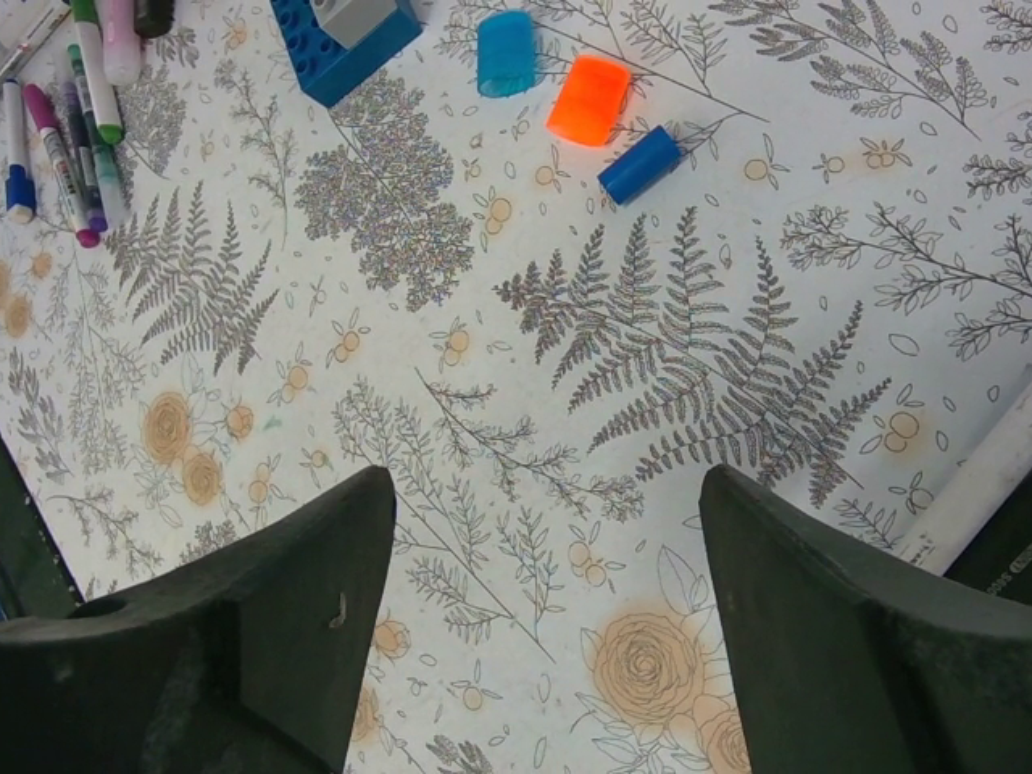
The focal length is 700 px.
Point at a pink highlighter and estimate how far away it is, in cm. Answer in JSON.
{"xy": [37, 104], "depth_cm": 46.4}
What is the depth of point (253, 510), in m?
0.348
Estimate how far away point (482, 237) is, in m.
0.307
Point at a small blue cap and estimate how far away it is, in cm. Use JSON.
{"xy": [650, 160], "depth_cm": 26.4}
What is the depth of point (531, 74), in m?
0.299
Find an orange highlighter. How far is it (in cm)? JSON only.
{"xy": [584, 116], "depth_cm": 28.1}
